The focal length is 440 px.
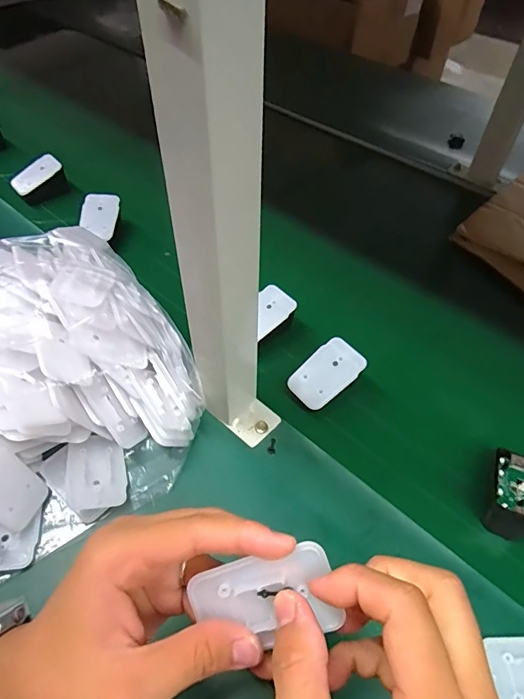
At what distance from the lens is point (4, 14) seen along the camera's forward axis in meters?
1.184

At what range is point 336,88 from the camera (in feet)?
3.806

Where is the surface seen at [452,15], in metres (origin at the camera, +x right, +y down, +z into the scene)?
(0.671, -1.173, 1.544)

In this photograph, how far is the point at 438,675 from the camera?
0.149 meters

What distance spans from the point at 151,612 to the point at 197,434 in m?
0.174

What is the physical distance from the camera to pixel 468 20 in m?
1.603

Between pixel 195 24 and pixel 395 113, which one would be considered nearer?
pixel 195 24

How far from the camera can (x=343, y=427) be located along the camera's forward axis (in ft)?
1.450

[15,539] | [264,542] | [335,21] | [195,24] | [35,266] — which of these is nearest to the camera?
[195,24]

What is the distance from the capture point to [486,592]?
1.020ft

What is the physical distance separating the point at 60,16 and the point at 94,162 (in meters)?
0.357

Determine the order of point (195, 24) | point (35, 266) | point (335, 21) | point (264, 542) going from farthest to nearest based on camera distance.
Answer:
point (335, 21), point (35, 266), point (264, 542), point (195, 24)

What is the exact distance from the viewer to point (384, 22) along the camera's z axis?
4.035 ft

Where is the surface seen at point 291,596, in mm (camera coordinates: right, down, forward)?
(13, 110, 195)

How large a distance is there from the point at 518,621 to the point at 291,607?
20.7 cm

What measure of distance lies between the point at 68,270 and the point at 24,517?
7.85 inches

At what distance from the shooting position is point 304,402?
0.395 metres

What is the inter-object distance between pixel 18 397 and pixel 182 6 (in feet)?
0.953

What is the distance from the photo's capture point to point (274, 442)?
1.263ft

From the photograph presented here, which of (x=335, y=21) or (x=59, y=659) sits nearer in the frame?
(x=59, y=659)

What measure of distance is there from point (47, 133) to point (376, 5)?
0.927 m

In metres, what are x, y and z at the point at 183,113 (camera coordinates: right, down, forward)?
(-0.035, -0.105, 0.194)

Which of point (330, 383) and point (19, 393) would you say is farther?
point (330, 383)
